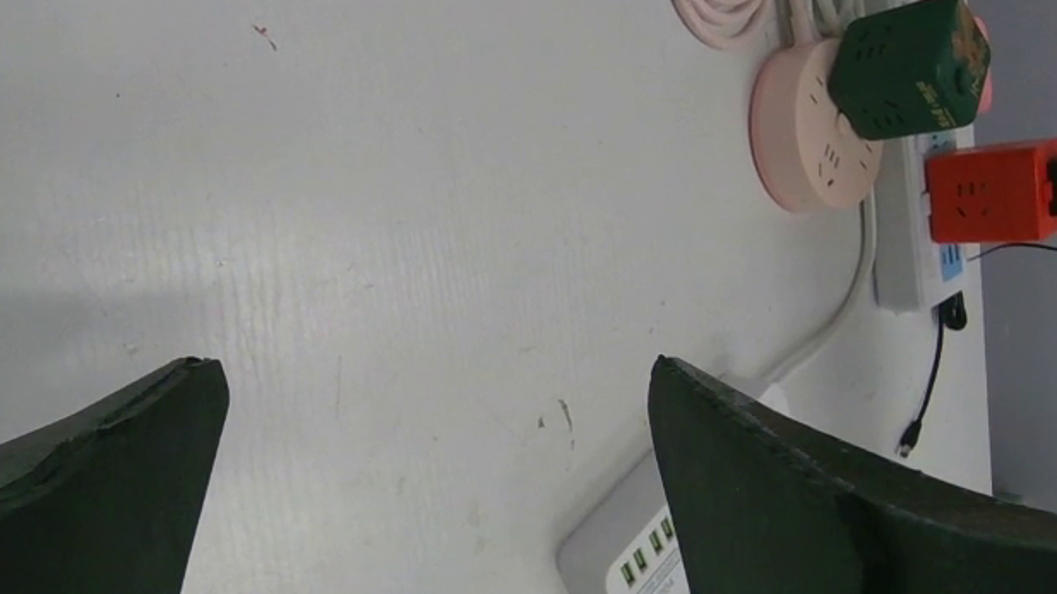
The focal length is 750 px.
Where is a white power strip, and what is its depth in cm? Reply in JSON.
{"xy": [917, 266], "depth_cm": 50.6}
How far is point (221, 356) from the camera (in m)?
0.266
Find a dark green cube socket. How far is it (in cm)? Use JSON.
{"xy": [912, 65], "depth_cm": 39.3}
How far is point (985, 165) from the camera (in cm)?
47.4
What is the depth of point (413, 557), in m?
0.313
